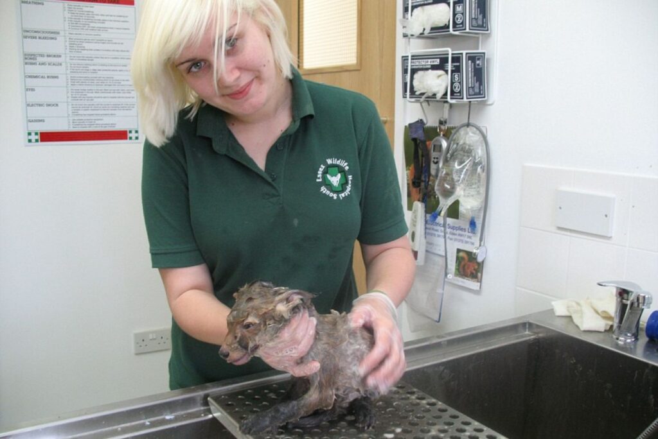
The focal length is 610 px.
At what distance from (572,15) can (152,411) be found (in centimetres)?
128

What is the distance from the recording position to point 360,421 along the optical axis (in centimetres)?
89

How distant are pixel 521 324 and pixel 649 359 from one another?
0.27m

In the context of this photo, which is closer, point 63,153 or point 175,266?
point 175,266

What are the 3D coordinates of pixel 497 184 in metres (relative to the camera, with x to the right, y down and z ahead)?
(0.47, -0.10, 1.71)

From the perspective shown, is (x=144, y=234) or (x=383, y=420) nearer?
(x=383, y=420)

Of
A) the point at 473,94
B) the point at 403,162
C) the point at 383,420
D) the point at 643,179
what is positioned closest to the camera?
the point at 383,420

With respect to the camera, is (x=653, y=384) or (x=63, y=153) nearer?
(x=653, y=384)

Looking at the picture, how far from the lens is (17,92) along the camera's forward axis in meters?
2.14

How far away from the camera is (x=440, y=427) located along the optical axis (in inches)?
34.5

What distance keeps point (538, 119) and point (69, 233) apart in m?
1.69

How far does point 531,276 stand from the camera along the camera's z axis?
5.37ft

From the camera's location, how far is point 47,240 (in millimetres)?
2244

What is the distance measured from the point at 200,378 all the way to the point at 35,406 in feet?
4.53

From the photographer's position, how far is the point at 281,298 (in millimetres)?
823

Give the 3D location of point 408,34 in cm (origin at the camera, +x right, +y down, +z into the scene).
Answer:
(24, -55, 184)

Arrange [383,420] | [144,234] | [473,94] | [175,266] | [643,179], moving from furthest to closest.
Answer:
[144,234] > [473,94] > [643,179] > [175,266] > [383,420]

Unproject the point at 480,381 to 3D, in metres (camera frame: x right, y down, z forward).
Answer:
(0.31, 0.34, 1.27)

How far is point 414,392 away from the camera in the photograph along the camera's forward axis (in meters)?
1.01

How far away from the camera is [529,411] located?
4.62 ft

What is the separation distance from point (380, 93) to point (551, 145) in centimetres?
77

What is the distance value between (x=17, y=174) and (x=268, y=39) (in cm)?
151

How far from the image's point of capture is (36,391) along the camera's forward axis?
2.29 metres
